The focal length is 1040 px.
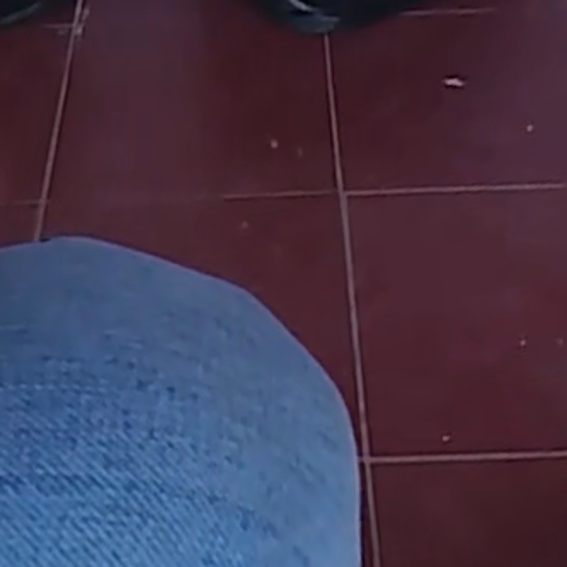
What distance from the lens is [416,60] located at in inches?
31.05

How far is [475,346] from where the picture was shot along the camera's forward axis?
0.616 m

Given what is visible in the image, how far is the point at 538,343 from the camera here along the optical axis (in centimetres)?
62.0

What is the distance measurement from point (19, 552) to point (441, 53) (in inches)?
27.44

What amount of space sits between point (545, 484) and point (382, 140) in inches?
10.72

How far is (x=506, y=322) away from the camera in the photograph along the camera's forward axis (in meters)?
0.628

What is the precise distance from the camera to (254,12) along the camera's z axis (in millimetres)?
837

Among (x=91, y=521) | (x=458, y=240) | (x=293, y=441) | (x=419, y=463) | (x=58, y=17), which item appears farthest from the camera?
(x=58, y=17)

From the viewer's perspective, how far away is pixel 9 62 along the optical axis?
830 mm

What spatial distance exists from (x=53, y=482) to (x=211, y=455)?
23 mm

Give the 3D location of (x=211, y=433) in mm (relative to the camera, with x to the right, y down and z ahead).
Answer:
(-11, 22, 160)

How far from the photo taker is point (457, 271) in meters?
0.646

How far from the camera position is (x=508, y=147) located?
72.6cm

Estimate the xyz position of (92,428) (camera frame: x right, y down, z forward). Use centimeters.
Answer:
(-2.8, 2.1, 15.5)

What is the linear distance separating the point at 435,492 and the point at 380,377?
72mm

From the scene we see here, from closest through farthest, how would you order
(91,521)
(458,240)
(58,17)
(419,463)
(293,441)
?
(91,521)
(293,441)
(419,463)
(458,240)
(58,17)

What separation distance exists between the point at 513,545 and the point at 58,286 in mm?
420

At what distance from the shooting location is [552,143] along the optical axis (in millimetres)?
725

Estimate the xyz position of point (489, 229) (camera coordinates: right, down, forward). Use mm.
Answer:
(134, -36, 680)

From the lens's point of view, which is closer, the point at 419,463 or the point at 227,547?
the point at 227,547

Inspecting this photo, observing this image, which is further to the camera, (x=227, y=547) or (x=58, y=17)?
(x=58, y=17)

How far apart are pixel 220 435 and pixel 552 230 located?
1.807 feet

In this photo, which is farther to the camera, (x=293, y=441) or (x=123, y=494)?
(x=293, y=441)
